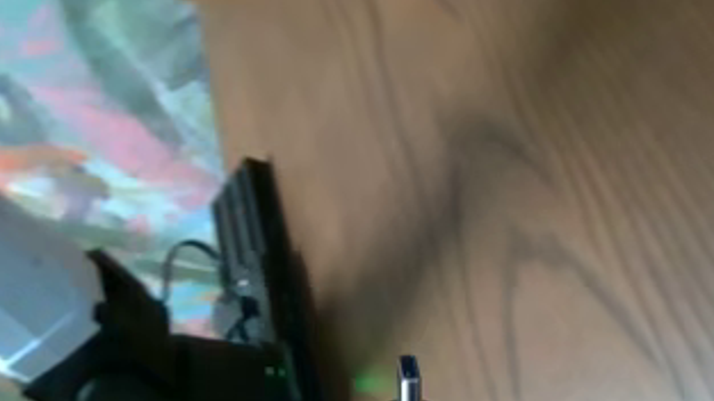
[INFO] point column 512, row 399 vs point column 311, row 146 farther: point column 311, row 146
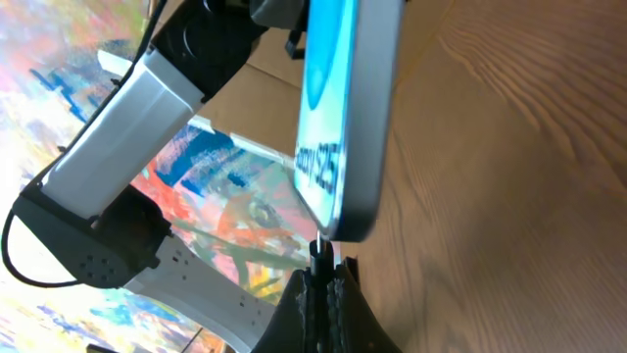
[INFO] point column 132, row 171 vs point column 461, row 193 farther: point column 461, row 193
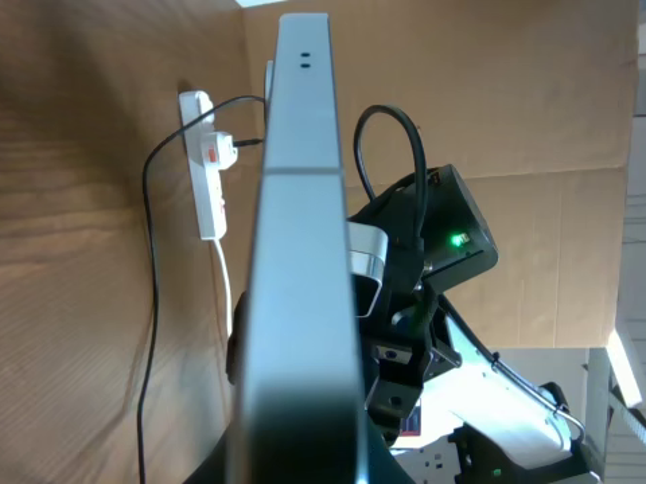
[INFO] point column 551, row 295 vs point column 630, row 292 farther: point column 630, row 292
